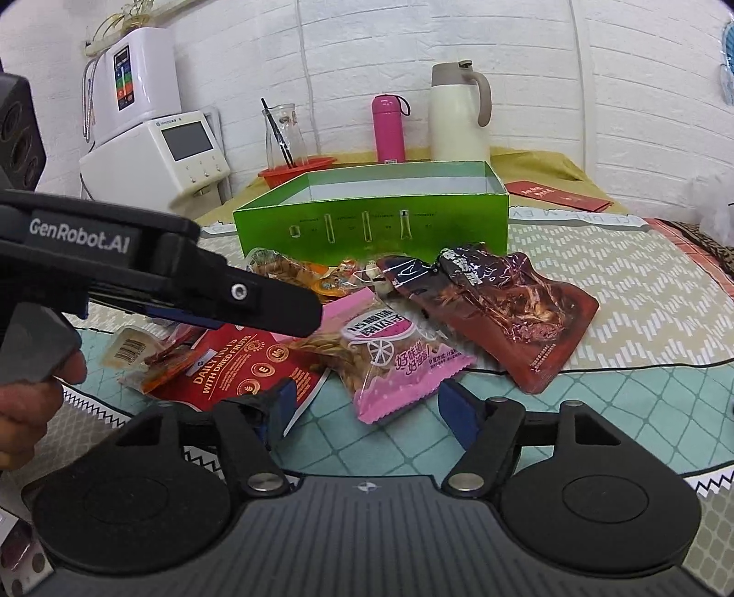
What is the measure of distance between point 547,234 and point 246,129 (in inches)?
32.25

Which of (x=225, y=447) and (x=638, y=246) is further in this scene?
(x=638, y=246)

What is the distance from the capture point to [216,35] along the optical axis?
682 mm

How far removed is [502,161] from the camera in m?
0.697

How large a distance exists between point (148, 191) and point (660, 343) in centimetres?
99.0

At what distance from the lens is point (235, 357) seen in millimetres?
206

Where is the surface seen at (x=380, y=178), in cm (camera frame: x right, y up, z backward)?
(1.7, 17.9, -48.7)

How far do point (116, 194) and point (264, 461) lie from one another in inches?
40.41

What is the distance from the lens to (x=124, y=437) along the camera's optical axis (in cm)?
6.2

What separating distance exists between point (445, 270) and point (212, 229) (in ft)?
1.551

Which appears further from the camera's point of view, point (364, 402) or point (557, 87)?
point (557, 87)

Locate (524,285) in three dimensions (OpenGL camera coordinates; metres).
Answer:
(0.111, 0.010, -0.227)

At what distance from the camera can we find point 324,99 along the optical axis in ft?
2.442

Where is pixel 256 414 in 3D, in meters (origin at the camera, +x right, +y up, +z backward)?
(-0.033, -0.033, -0.092)

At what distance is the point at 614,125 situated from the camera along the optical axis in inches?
22.90

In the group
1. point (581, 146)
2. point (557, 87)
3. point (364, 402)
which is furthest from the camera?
point (581, 146)

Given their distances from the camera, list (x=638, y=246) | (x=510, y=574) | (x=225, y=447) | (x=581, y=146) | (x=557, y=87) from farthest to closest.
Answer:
(x=581, y=146), (x=557, y=87), (x=638, y=246), (x=225, y=447), (x=510, y=574)

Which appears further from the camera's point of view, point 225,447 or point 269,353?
point 269,353

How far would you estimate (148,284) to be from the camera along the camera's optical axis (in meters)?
0.066

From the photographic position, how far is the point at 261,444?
0.226 feet

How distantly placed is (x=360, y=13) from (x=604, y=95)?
0.612 m

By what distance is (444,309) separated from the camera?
0.220m

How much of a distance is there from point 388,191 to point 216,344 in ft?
1.173
